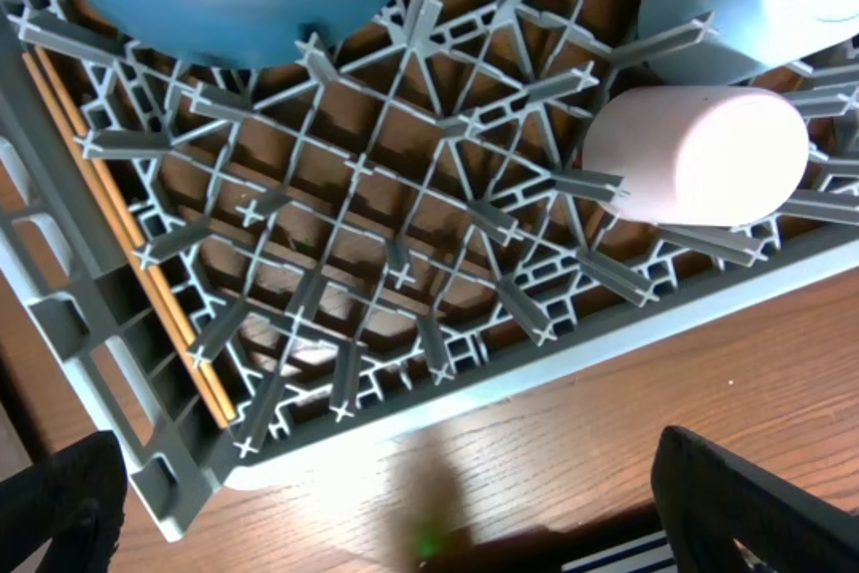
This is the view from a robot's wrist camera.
1. Compared with the jaws, is the white cup located at (705,145) on the left or the right?
That's right.
2. State the gripper-frame displacement from the fingertips to the thin wooden stick located at (97,175).
16.8 cm to the left, 0.7 cm up and 21.7 cm forward in the gripper frame.
3. From the wrist camera's point of view, how high or low is the white cup located at (705,145) relative to the gripper's aim?
Roughly 3.5 cm up.
